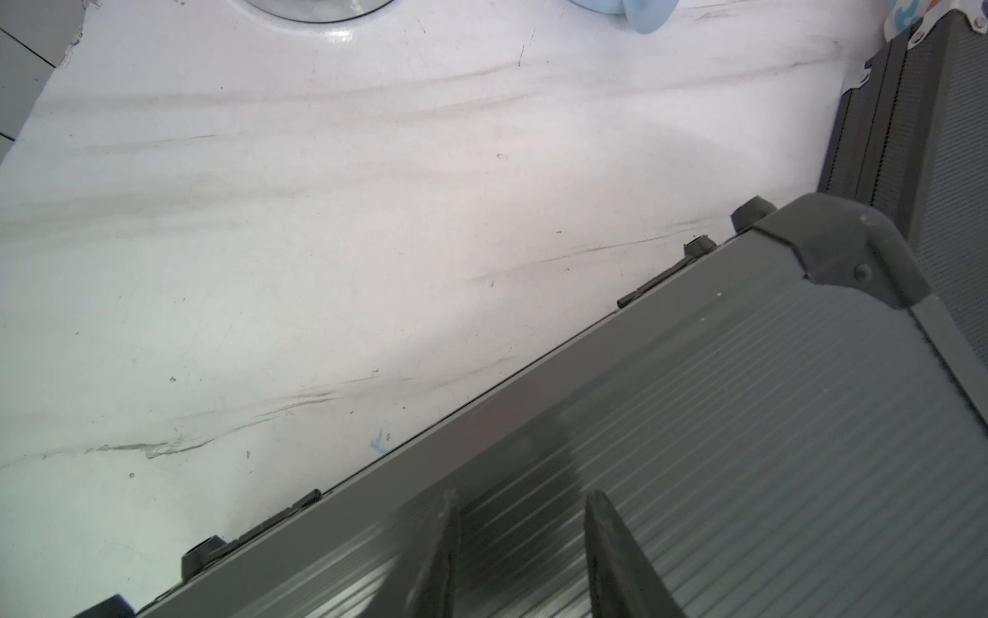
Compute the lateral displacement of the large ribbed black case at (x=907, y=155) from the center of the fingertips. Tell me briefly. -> Maybe 21.6 centimetres right.
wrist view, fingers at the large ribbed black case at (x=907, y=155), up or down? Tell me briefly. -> Up, in the image.
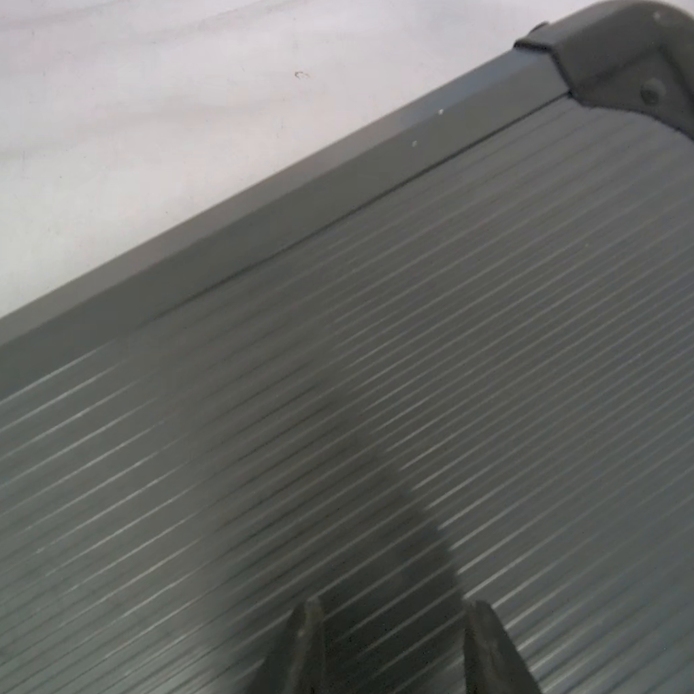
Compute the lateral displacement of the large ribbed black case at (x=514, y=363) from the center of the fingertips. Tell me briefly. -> Maybe 3.5 centimetres right.
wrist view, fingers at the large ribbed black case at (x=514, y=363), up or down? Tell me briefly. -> Up, in the image.
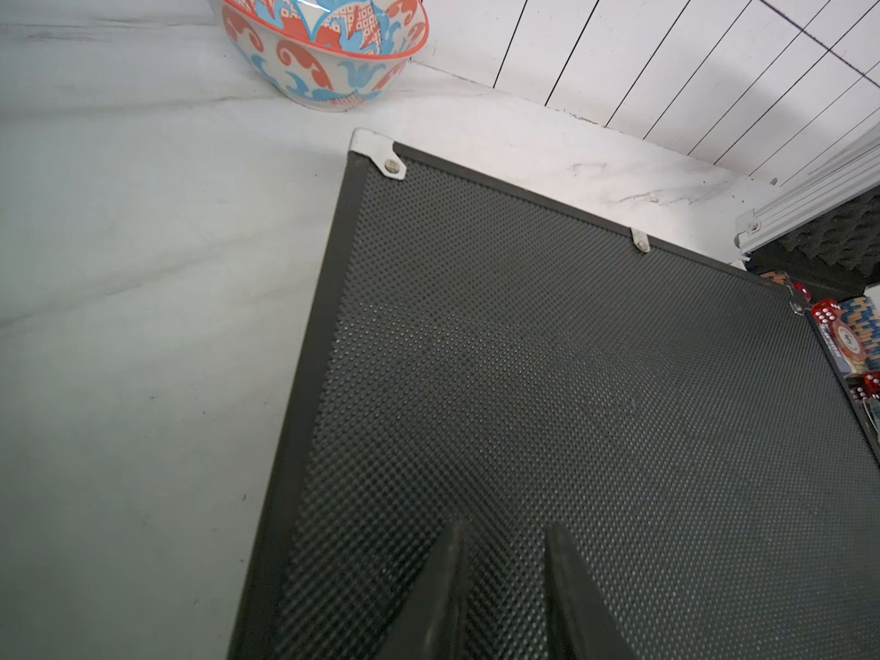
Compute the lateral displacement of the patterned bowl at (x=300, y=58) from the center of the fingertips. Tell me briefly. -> Maybe 9.6 centimetres left.
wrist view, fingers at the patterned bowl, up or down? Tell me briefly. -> Up, in the image.
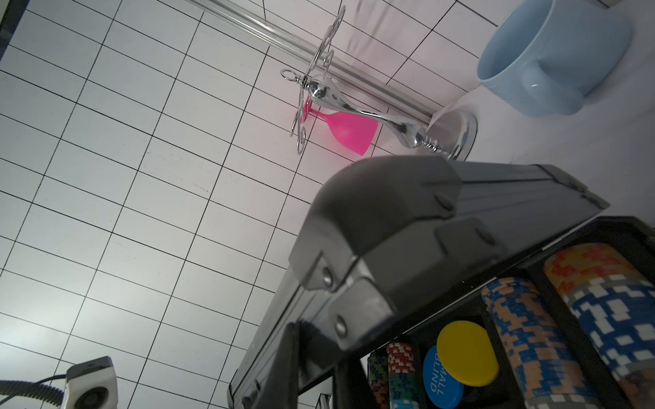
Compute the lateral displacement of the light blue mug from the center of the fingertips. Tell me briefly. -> Maybe 23.9 centimetres right.
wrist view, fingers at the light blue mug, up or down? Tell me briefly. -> Up, in the image.
